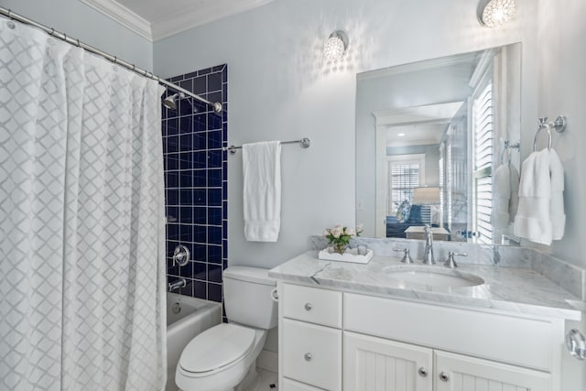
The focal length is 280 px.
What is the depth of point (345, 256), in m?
1.518
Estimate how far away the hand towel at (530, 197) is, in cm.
108.6
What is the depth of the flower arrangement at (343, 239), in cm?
155.1
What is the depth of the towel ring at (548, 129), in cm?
113.3
